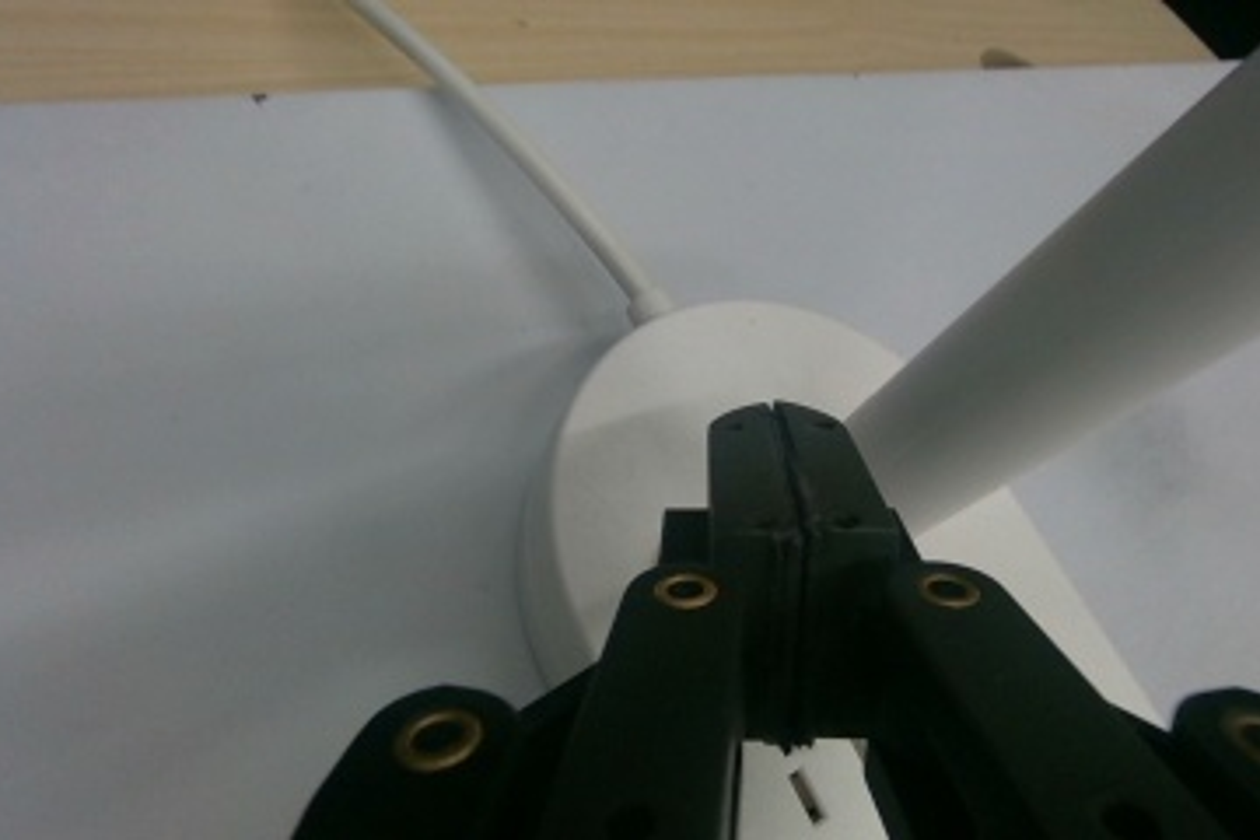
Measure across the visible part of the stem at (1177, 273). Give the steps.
Physical span ≈ 2.1 cm
Opposite edges: (1120, 174), (1223, 353)
Span in pixels = √((1223 - 1120)² + (353 - 174)²) = 207 px
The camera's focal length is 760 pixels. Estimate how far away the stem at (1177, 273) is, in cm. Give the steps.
Depth = focal length × physical span / span in pixels = 760 × 2.1 / 207 = 7.7 cm
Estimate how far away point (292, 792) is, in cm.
11.8
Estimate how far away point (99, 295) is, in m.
0.14
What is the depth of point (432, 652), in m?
0.13
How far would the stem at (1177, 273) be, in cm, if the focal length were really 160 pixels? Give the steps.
Depth = focal length × physical span / span in pixels = 160 × 2.1 / 207 = 1.6 cm
